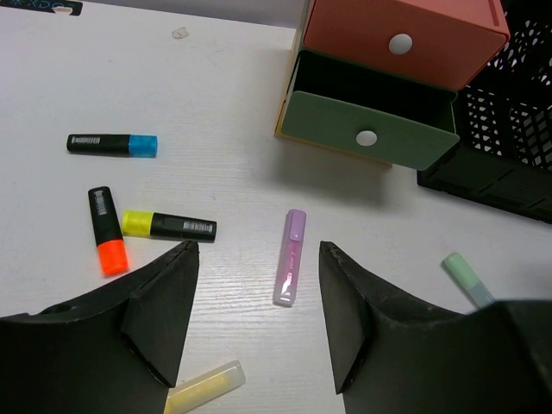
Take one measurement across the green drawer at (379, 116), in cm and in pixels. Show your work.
Real size ≈ 18.4 cm
Opposite edges: (289, 91), (458, 139)
Apparent size = √((458 - 289)² + (139 - 91)²) = 176 px
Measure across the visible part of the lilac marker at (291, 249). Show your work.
Real size ≈ 11.7 cm
Opposite edges: (283, 305), (297, 209)
Apparent size = √((297 - 283)² + (305 - 209)²) = 97 px
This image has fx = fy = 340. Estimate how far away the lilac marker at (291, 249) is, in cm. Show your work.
Depth = focal length · real size / apparent size = 340 · 11.7 / 97 = 41.0 cm
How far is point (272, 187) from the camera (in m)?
0.450
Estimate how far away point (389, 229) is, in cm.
45.4
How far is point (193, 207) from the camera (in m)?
0.415
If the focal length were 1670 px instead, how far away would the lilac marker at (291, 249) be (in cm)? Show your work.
Depth = focal length · real size / apparent size = 1670 · 11.7 / 97 = 201.4 cm
